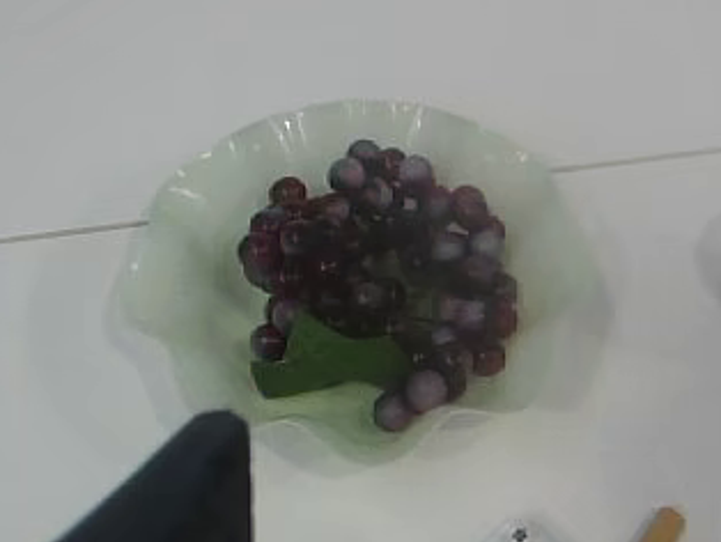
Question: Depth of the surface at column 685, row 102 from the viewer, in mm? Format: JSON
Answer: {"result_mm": 679}

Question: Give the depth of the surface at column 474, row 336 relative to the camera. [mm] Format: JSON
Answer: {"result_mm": 534}

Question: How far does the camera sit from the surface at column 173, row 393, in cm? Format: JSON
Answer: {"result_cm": 56.6}

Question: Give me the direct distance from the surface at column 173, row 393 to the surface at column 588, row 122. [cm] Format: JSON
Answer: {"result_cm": 29.3}

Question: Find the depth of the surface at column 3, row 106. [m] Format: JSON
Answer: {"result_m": 0.697}

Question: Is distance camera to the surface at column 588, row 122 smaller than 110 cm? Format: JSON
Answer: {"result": true}

